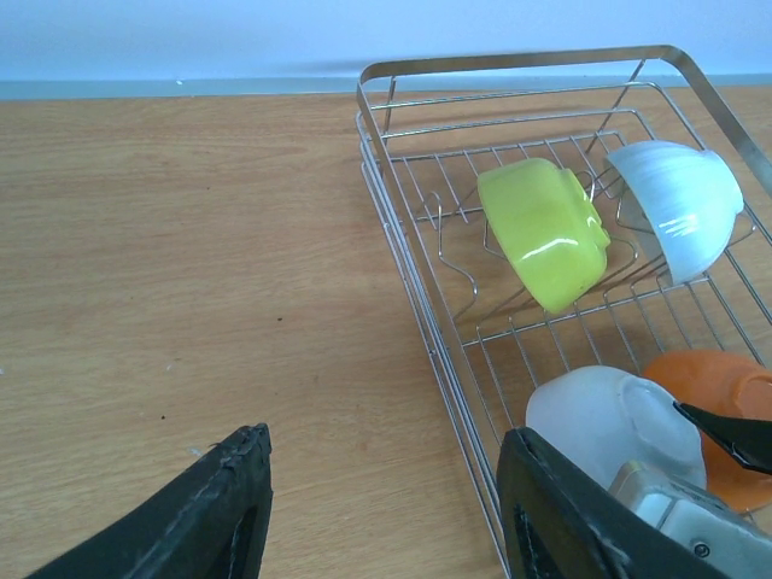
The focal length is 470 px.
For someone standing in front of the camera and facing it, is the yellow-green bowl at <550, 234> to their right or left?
Left.
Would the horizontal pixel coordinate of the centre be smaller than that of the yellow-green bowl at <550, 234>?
Yes.
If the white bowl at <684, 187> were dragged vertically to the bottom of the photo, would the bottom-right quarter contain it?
Yes.
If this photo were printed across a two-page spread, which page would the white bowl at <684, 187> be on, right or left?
Right.
